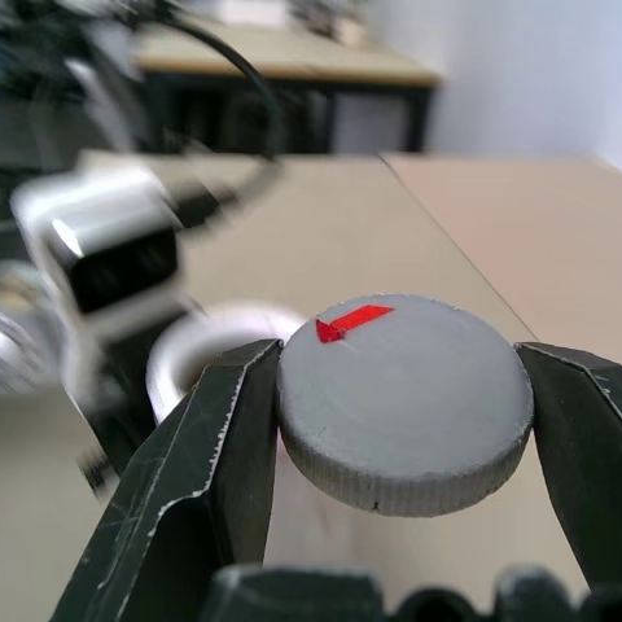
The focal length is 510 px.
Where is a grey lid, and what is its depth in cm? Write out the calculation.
Pixel: (401, 390)
Edge pixels: (279, 405), (533, 405)
Size in pixels = 533 - 279 = 254 px
Real size ≈ 4.5 cm
Depth = focal length × real size / size in pixels = 510 × 4.5 / 254 = 9.0 cm
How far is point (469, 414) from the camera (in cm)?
8.8
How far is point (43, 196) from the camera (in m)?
0.168
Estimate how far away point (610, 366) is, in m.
0.079
